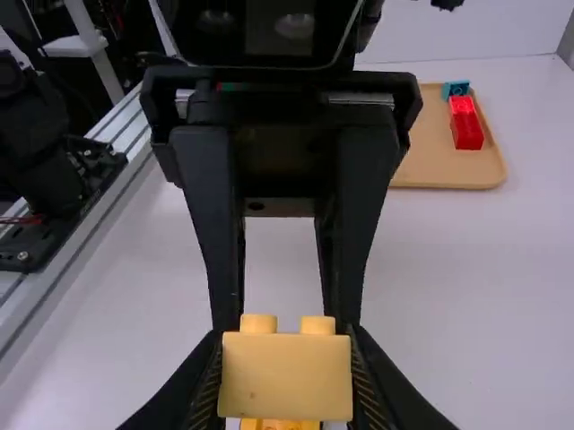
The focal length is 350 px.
(1) Guess how far the point at (496, 302) is from the lens.
1) 24.1 in
2) 12.6 in
3) 3.4 in
4) 6.5 in
Solution: 2) 12.6 in
(2) How far is the point at (481, 279) from the point at (496, 302)?
1) 7.9 in
2) 4.0 in
3) 2.0 in
4) 1.0 in
Solution: 4) 1.0 in
(3) Which object has the greater depth, the point at (403, 180) or the point at (330, 261)?
1) the point at (330, 261)
2) the point at (403, 180)
Solution: 2) the point at (403, 180)
(4) distance from the point at (403, 180) to the point at (221, 352)?
1) 15.9 in
2) 9.2 in
Solution: 1) 15.9 in
(5) Which is closest to the camera between the point at (481, 279) and the point at (139, 158)?
1) the point at (139, 158)
2) the point at (481, 279)
Solution: 2) the point at (481, 279)
